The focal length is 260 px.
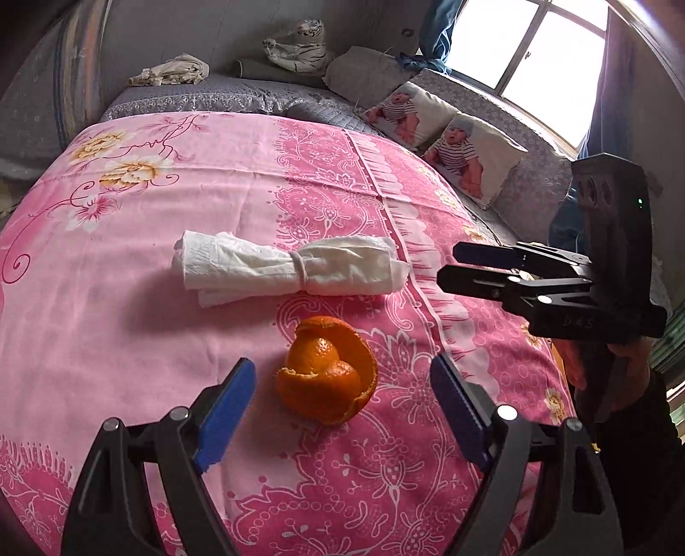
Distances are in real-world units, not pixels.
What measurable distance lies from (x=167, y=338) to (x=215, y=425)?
91 mm

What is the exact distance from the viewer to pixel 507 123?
0.915m

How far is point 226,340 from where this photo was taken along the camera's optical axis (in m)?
0.150

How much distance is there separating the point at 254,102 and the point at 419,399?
4.468ft

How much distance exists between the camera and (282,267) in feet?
0.548

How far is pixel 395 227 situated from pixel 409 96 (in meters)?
1.238

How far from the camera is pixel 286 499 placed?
104 mm

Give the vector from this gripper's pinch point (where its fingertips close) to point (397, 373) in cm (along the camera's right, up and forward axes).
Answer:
(3.9, -2.4, 5.0)

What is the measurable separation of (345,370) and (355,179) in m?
0.274

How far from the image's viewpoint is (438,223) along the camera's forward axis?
327mm

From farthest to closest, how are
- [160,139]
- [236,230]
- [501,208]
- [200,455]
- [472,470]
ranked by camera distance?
[501,208] → [160,139] → [236,230] → [472,470] → [200,455]

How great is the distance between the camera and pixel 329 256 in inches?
7.30

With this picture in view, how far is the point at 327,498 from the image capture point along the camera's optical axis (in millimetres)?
110

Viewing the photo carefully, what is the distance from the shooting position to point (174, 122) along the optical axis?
0.294 metres

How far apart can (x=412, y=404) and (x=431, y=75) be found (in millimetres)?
1767

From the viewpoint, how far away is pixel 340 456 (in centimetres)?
13.1

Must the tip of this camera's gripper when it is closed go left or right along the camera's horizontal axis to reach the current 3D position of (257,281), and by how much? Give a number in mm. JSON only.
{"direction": "left", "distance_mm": 53}

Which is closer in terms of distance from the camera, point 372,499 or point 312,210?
point 372,499

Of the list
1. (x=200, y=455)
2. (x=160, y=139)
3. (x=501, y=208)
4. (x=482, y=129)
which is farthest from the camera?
(x=501, y=208)

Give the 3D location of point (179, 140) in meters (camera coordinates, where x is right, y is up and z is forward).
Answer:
(-0.225, 0.207, 0.268)

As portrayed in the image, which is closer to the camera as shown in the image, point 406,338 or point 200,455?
point 200,455

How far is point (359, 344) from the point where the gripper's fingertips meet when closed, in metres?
0.029

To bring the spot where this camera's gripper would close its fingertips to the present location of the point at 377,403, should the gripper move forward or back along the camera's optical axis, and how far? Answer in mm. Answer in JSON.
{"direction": "forward", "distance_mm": 28}

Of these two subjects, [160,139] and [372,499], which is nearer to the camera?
[372,499]

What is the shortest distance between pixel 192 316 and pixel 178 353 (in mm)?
28

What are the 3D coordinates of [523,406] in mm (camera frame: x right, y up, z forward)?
(171, -109, 188)

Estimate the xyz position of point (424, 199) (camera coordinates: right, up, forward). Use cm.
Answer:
(11.8, 13.2, 35.4)
